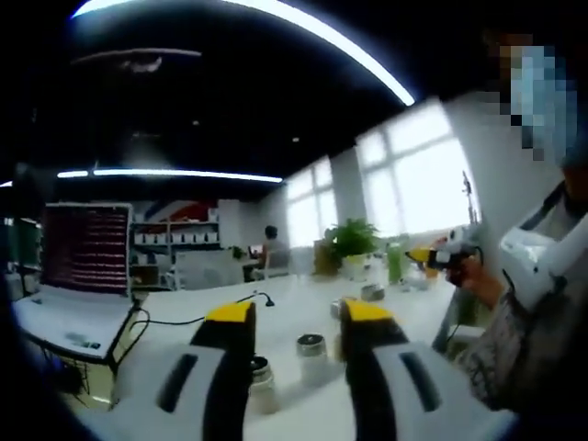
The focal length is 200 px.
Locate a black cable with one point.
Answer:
(183,322)

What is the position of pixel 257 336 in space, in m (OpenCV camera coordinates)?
(-0.110, 0.314, 0.425)

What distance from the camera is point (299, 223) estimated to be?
4526 millimetres

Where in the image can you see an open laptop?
[87, 265]

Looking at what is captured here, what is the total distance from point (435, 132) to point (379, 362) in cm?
284.8

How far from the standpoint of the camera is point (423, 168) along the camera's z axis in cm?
214.5

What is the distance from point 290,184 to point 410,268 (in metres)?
4.16

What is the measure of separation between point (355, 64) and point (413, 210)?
205.6cm

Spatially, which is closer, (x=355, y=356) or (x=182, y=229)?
(x=355, y=356)

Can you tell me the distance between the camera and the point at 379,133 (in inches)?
105.83

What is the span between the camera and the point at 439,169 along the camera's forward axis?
1.94 metres

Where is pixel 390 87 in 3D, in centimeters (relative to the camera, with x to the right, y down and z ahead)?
(105.0, -148.5, 163.8)

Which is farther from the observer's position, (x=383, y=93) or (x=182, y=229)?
(x=182, y=229)

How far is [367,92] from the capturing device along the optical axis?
2167 millimetres

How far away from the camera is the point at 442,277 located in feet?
2.07

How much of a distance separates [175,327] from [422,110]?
127.89 inches

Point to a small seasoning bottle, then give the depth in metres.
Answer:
(310,356), 0.229 metres

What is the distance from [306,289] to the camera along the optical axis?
3.043 ft

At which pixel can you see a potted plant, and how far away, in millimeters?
(353, 241), 1145 millimeters

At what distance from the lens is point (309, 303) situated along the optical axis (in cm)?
69.7

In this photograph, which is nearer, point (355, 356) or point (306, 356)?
point (355, 356)
